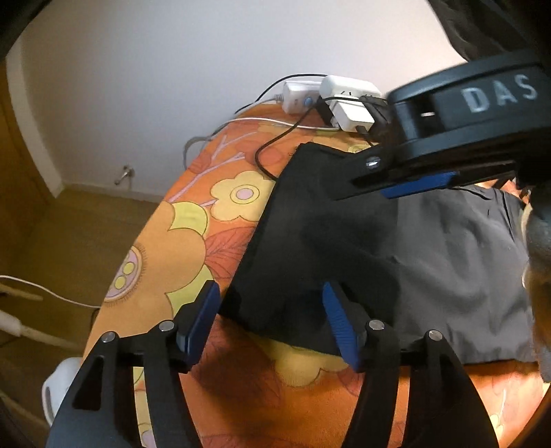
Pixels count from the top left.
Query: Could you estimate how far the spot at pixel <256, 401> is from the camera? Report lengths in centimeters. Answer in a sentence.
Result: From where the picture was taken, the spot at pixel <256, 401> is about 7.7 cm away.
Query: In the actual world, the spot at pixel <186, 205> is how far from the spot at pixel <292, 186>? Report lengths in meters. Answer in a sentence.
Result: The direct distance between the spot at pixel <186, 205> and the spot at pixel <292, 186> works out to 0.093 m.
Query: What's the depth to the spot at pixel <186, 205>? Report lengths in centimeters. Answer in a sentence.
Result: The camera sees the spot at pixel <186, 205> at a depth of 17.4 cm.
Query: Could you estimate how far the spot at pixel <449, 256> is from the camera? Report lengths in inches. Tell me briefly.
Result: The depth of the spot at pixel <449, 256> is 4.7 in.
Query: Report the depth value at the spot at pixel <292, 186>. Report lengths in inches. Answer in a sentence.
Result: The spot at pixel <292, 186> has a depth from the camera of 6.8 in.
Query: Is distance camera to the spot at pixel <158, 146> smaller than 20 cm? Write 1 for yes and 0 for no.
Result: 0
